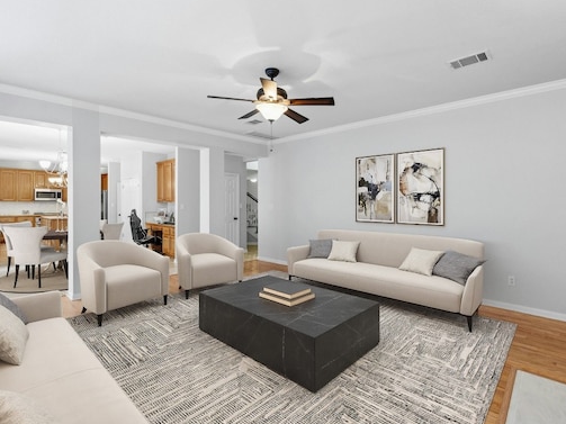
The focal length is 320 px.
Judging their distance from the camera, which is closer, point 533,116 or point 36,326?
point 36,326

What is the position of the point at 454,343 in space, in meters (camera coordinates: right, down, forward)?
(1.58, 1.21, 2.95)

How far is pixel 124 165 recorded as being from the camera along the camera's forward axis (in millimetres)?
8728

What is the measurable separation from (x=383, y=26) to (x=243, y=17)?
3.43ft

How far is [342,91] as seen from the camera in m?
3.77

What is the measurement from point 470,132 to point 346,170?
1.93m

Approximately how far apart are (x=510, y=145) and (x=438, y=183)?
0.92m

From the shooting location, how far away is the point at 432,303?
339 cm

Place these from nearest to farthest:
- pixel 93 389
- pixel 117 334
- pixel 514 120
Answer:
1. pixel 93 389
2. pixel 117 334
3. pixel 514 120

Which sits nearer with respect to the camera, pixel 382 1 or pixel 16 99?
pixel 382 1

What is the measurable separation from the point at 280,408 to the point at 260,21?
105 inches

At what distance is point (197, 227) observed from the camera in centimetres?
715

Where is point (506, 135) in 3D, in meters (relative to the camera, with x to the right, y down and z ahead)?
(2.70, -0.92, 3.79)

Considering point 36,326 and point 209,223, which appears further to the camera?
point 209,223

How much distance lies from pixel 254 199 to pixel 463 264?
782cm

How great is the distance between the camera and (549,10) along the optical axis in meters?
2.16

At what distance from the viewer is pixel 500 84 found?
3.52 m

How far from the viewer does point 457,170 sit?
165 inches

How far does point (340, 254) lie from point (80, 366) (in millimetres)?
3526

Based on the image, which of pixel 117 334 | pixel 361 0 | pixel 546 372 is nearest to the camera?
pixel 361 0

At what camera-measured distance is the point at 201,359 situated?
8.78 feet

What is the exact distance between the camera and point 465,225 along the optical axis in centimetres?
415

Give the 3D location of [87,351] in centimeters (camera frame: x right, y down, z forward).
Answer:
(-118, 84, 198)
